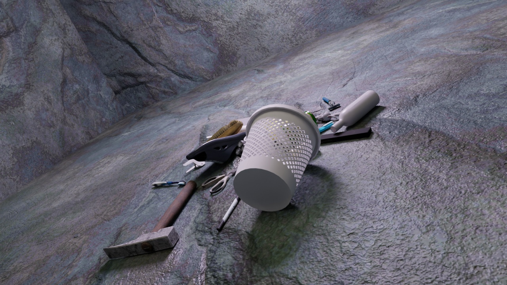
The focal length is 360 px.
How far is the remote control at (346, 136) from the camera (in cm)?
100.6
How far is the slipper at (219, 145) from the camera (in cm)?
125.5
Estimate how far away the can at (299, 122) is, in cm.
113.3
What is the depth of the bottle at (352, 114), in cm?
107.0
